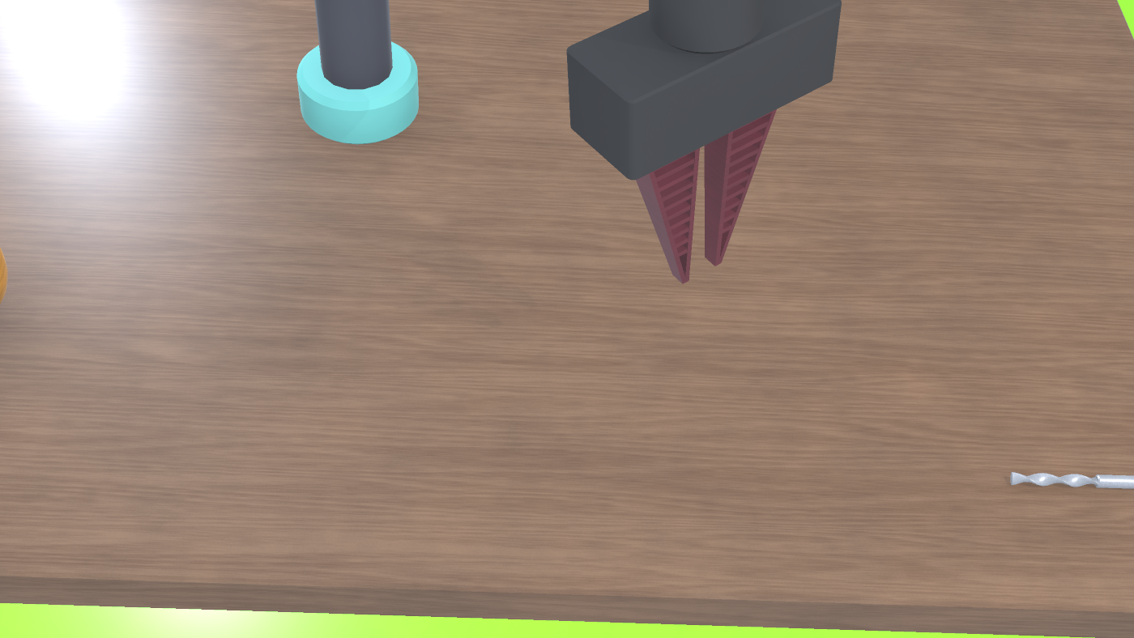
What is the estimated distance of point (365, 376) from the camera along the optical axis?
77.5 centimetres

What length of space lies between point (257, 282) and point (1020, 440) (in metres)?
0.441

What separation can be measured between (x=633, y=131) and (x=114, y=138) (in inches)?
17.60

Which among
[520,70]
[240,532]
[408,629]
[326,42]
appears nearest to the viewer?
[240,532]

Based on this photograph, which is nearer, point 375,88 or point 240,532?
point 240,532

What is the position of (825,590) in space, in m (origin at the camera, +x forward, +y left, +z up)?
(0.698, -0.129, -0.135)

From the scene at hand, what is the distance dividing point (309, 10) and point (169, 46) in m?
0.101

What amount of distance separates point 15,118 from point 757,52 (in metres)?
0.534

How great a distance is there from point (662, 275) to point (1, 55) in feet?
1.568

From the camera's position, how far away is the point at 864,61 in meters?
0.987

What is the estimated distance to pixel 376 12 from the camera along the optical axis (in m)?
0.851

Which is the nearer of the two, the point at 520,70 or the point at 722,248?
the point at 722,248

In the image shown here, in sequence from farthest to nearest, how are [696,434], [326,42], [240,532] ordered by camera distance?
[326,42]
[696,434]
[240,532]

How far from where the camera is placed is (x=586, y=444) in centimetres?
75.2

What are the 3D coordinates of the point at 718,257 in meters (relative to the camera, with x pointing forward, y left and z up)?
(0.714, -0.077, 0.031)

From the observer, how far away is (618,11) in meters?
1.013

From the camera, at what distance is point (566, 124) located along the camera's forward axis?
0.927 meters

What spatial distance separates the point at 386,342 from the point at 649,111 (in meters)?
0.271

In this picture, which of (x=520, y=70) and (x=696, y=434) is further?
(x=520, y=70)

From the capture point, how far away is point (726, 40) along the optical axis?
23.00 inches

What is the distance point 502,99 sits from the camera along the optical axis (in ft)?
3.087

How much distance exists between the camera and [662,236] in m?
0.682

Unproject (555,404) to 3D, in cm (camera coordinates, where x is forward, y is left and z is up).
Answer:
(76.9, 0.6, -4.7)
